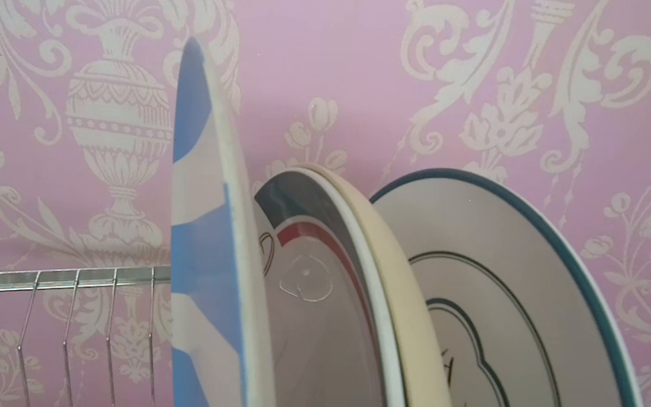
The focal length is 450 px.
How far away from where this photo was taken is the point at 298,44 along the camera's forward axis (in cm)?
30.7

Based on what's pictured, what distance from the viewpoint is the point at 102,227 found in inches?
14.64

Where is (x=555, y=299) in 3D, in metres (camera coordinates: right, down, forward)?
(0.077, 0.031, 0.168)

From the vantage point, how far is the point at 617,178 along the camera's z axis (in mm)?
378

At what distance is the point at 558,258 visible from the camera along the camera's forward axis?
0.531 feet

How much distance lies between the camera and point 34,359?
0.453 m

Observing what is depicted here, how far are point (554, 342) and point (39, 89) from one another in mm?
345

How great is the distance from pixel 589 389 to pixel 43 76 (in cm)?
35.3

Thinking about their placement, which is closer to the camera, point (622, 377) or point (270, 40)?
point (622, 377)

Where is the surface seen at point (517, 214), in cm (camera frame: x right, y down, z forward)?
(6.9, 0.4, 17.8)

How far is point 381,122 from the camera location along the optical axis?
341mm

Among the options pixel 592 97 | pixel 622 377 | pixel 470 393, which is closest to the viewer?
pixel 622 377

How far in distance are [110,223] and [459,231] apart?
11.47 inches

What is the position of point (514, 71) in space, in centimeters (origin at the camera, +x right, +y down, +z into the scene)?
(12.5, -8.4, 32.9)

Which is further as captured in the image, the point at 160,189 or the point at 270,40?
the point at 160,189

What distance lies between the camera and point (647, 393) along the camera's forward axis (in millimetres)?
524

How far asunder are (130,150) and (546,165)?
320 mm

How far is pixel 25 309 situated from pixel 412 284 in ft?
1.431

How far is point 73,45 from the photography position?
295 millimetres

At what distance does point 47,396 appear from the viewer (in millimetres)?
484

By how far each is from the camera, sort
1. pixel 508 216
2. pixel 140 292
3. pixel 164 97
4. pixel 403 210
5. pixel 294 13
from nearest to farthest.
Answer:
pixel 508 216 → pixel 403 210 → pixel 294 13 → pixel 164 97 → pixel 140 292

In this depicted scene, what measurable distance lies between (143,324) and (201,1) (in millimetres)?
298

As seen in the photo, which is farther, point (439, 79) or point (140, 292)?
point (140, 292)
